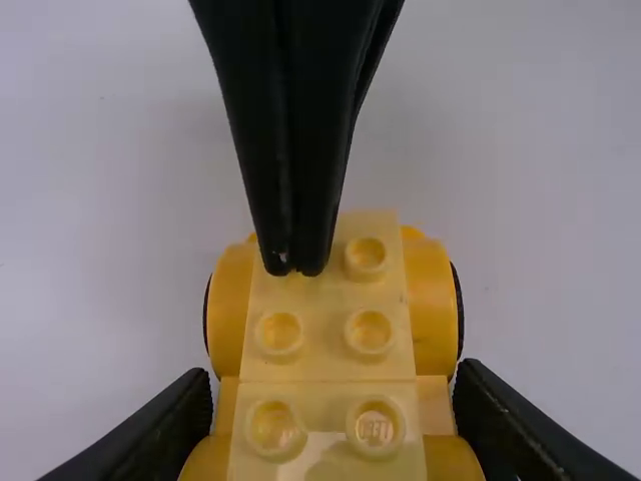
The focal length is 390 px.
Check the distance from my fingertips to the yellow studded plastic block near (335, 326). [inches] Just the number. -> 1.2
